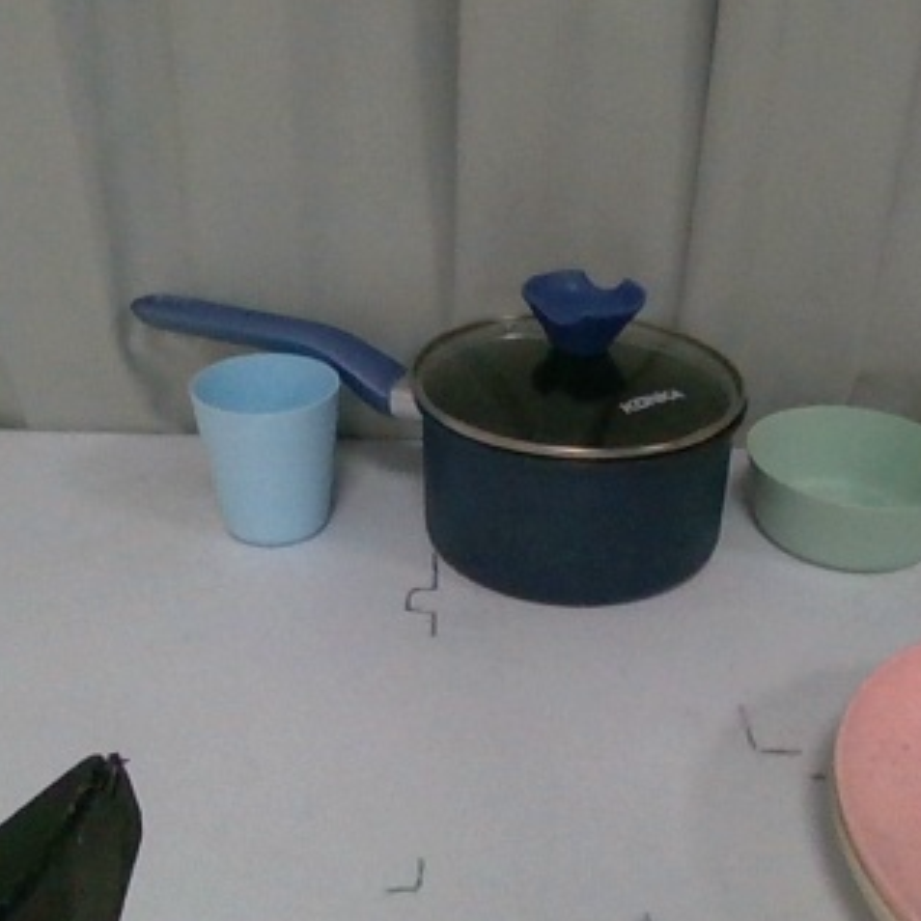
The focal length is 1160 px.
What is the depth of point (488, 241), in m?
0.627
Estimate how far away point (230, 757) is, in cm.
47.8
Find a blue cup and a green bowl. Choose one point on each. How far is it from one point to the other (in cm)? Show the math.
Blue cup: at (288, 435), depth ≈ 57.4 cm
Green bowl: at (841, 508), depth ≈ 58.0 cm
Offset in the image plane ≈ 27.9 cm
Depth offset = 58.0 − 57.4 = 0.6 cm
Distance = √(offset in the image plane² + depth offset²) = √(27.9² + 0.6²) = 27.9 cm
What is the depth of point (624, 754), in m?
0.482
